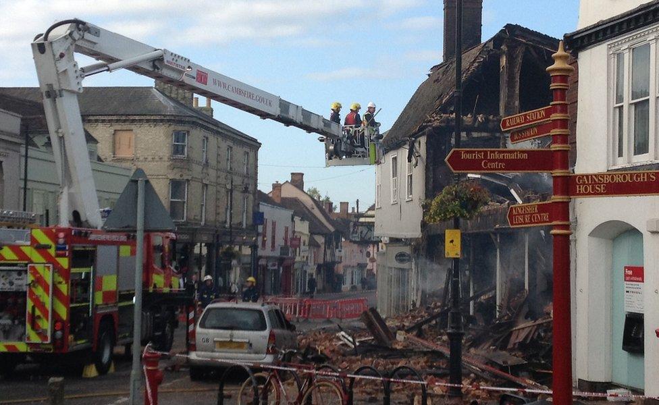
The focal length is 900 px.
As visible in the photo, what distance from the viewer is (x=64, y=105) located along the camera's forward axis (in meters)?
17.4

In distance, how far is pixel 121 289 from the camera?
62.0 ft

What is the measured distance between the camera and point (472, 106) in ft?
95.5

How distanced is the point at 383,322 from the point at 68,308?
858cm

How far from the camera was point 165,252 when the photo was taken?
73.8 feet

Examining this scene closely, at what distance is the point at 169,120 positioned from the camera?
49.0 metres

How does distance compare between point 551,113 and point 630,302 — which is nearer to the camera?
point 551,113

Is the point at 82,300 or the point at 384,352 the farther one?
the point at 384,352

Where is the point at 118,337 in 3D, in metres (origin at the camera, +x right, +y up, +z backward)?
(-4.45, -2.84, -18.92)

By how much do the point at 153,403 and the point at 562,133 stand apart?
5730 mm

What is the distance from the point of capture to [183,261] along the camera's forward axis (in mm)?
23438

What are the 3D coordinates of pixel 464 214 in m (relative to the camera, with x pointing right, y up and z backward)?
(2.55, -0.24, -16.91)

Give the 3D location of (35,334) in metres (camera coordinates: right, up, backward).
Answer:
(-5.29, -2.37, -16.16)

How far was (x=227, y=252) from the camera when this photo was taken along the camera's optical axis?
53.1m

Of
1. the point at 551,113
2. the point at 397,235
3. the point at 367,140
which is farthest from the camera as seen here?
the point at 397,235

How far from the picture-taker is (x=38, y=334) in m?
16.2

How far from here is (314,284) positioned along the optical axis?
67.8 metres

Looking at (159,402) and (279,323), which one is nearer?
(159,402)

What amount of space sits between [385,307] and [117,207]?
94.6 ft

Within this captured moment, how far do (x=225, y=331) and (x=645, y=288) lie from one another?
726cm

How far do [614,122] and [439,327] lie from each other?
1145 cm

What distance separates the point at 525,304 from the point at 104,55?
34.0ft

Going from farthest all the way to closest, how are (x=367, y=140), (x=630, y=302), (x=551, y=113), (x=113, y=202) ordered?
(x=113, y=202) > (x=367, y=140) > (x=630, y=302) > (x=551, y=113)
